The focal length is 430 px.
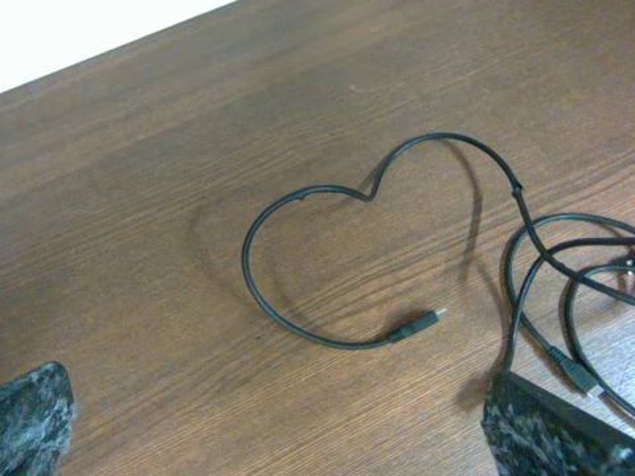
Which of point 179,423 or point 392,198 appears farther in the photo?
point 392,198

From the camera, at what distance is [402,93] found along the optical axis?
47.5cm

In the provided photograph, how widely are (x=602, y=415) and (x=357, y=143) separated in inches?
12.29

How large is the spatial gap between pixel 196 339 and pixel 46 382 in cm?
29.2

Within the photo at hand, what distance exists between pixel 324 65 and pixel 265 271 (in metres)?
0.256

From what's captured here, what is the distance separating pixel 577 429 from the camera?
0.072m

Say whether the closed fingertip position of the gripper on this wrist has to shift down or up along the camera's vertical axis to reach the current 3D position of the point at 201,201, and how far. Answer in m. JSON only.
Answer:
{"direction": "up", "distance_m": 0.070}

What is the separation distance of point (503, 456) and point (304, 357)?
0.905 ft

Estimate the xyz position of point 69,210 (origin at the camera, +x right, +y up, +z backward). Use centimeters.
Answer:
(-24.9, 2.7, -41.2)

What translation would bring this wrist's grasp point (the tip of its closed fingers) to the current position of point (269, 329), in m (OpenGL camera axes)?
(-0.034, -0.045, -0.272)

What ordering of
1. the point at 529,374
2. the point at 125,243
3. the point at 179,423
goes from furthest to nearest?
1. the point at 125,243
2. the point at 529,374
3. the point at 179,423

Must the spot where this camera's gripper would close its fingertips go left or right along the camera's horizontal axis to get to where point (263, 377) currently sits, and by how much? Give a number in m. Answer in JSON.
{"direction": "left", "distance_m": 0.037}

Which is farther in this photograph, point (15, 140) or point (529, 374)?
point (15, 140)

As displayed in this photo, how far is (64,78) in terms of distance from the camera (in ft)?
1.583

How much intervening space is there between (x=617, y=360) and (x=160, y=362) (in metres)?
0.374

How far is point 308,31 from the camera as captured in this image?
0.513 meters

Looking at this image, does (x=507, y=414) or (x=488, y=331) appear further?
(x=488, y=331)

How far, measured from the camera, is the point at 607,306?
0.381 m

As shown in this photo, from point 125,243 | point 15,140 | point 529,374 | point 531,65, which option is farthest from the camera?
point 531,65

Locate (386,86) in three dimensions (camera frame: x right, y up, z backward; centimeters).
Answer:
(7.5, 16.7, -47.8)

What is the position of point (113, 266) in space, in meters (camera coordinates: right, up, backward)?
(-0.191, -0.027, -0.388)

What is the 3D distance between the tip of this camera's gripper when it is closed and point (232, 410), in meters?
0.273

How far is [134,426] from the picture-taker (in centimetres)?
33.3

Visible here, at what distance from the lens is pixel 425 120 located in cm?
45.9

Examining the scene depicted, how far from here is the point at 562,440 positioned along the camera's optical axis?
74mm

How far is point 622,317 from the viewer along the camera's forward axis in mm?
377

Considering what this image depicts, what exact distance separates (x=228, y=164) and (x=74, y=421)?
268mm
